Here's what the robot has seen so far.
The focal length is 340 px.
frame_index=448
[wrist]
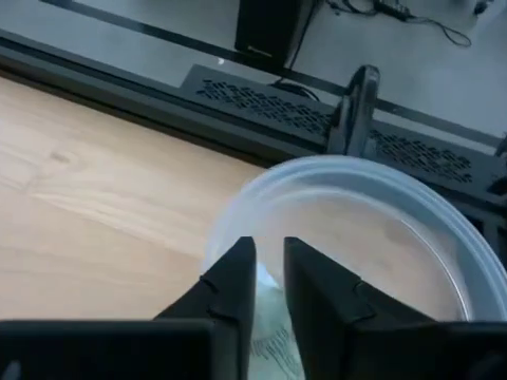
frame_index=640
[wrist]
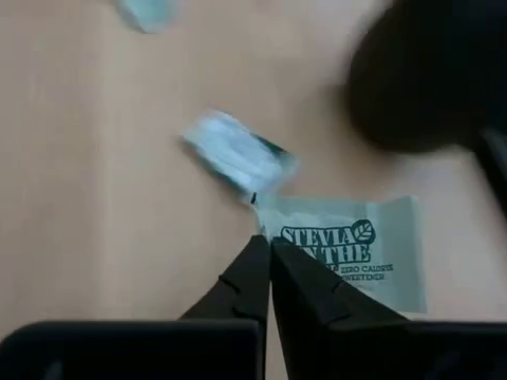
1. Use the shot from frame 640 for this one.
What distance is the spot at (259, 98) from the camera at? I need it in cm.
Measured from the camera, the spot at (259, 98) is 21.1 cm away.
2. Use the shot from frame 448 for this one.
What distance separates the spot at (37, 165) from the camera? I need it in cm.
The distance between the lens and the spot at (37, 165) is 17.5 cm.
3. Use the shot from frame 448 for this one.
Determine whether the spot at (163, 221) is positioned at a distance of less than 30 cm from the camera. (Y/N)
Y
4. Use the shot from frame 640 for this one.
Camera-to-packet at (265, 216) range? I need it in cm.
The scene depth at the packet at (265, 216) is 17.4 cm.
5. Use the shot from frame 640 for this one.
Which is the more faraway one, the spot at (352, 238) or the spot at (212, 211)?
Of the two, the spot at (352, 238) and the spot at (212, 211), the farther is the spot at (352, 238).
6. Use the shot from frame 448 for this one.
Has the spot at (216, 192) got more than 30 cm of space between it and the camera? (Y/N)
N
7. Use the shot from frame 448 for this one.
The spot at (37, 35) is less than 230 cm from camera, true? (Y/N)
Y
